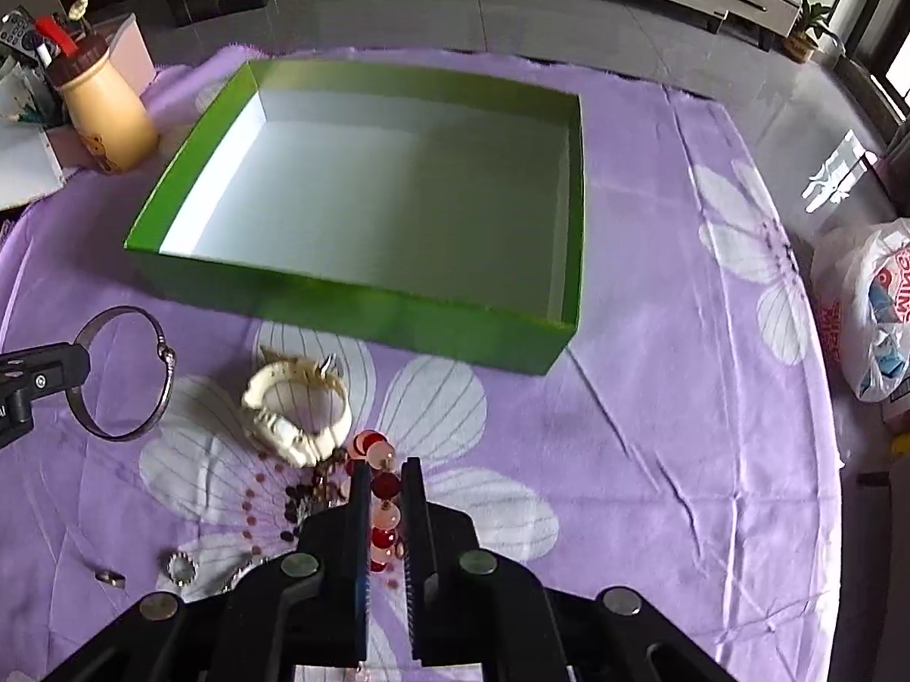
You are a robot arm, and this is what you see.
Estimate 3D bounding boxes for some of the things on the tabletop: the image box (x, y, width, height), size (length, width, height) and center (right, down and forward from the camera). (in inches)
1. white wristwatch: [241, 349, 112, 119]; [2.9, 2.2, 1.6]; [-3.5, 1.4, 10.0] in
2. green box: [125, 59, 459, 315]; [11.2, 8.5, 2.9]; [-2.2, -4.3, 11.9] in

